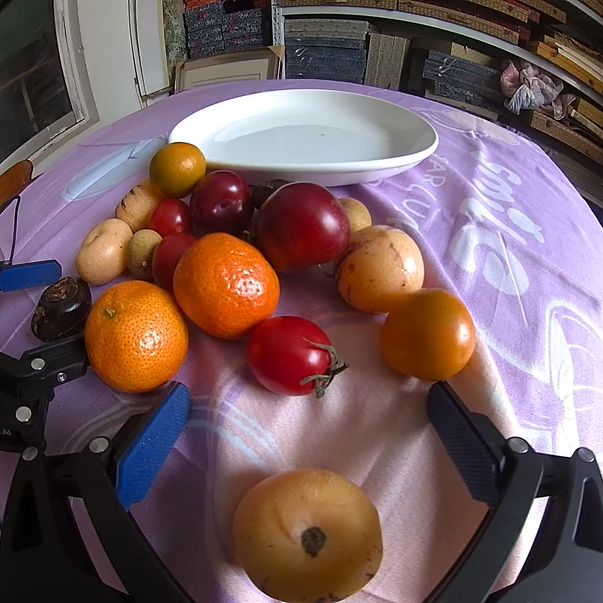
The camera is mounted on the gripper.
(1) Suppose a gust pushed the orange fruit near (135, 327) leftward in the camera's view. Would that bring it nearer to the red cherry tomato near (292, 356) side to side?
Solution: No.
(2) Suppose the orange fruit near (135, 327) is pushed on its left side, camera view. Does it slide toward the red cherry tomato near (292, 356)?
Solution: Yes.
